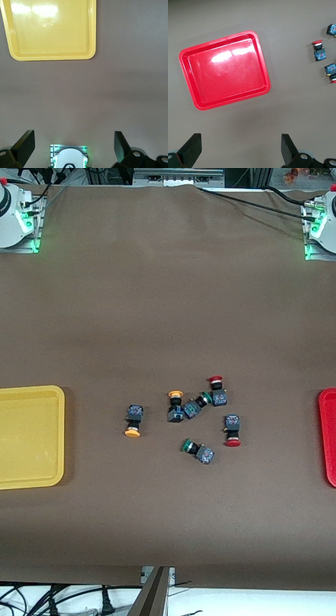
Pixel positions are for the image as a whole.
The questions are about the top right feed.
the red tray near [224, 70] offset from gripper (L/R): Left by 3.9 in.
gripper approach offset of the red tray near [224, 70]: 16.6 in.
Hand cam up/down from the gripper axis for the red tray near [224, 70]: Up.
